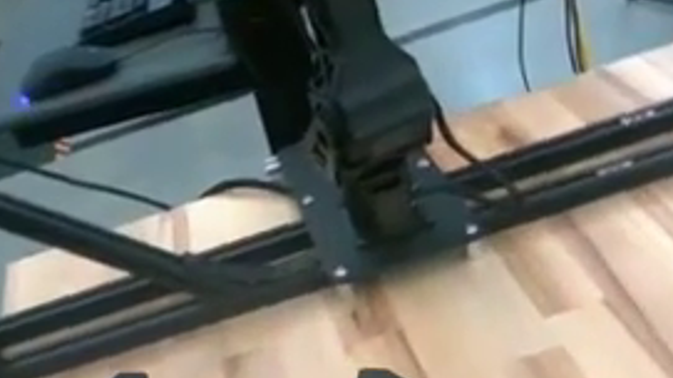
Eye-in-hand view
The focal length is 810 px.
How far back from the lens is the surface at x=669, y=142 (centimetres)? Use a full sentence.
Answer:
From the viewpoint of this photo, the surface at x=669, y=142 is 71.6 centimeters away.
Camera-to-surface at x=289, y=264 range (centimetres)? Tell me briefly.
Answer:
The depth of the surface at x=289, y=264 is 67.2 centimeters.
the depth at the surface at x=48, y=23 (centimetres)? Use a full sentence.
Answer:
The z-distance from the camera to the surface at x=48, y=23 is 110.3 centimeters.
What is the distance between the surface at x=48, y=23 and the surface at x=38, y=297, measured point to point (centimetres)? Use a full sentence.
Answer:
From the surface at x=48, y=23 to the surface at x=38, y=297 it is 52.2 centimeters.
Say whether the surface at x=38, y=297 is located less than 50 centimeters from the camera that shot this. (yes/no)
Answer:
no
